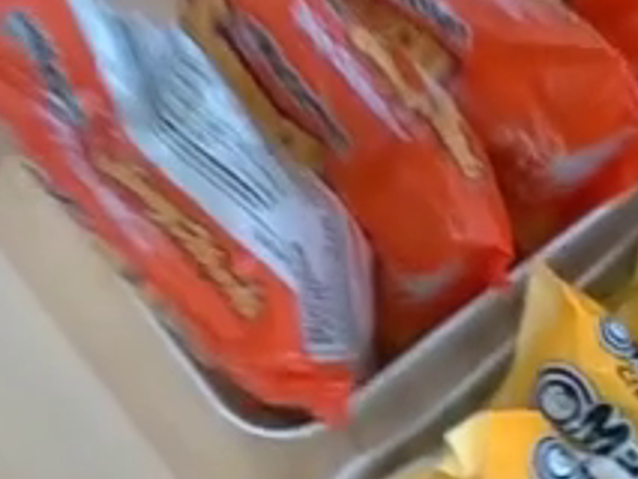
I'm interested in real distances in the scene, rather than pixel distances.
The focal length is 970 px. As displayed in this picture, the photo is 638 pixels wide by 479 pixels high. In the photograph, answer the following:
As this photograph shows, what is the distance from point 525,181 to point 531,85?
1.18 inches

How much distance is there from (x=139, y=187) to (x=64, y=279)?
0.157m

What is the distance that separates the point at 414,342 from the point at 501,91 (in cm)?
8.0

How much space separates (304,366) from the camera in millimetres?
217

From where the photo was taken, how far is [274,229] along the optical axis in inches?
9.54

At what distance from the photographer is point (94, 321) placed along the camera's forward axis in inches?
15.17

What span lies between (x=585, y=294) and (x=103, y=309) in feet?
0.617

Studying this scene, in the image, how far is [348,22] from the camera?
11.38 inches

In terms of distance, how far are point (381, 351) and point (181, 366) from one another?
105 mm

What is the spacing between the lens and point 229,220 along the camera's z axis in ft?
0.797

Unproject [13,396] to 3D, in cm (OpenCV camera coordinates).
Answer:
(-10.8, 5.9, 38.1)

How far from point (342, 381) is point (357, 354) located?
0.056 feet

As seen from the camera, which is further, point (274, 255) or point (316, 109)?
point (316, 109)

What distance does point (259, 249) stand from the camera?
0.776 feet

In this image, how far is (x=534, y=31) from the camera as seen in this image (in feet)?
0.925

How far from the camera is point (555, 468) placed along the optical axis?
0.229 metres

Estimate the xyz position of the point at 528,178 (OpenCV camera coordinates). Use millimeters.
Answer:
(65, -19, 296)

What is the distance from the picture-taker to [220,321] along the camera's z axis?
0.747ft

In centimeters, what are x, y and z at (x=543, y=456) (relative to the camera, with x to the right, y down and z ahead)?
(5.5, 5.3, 22.9)
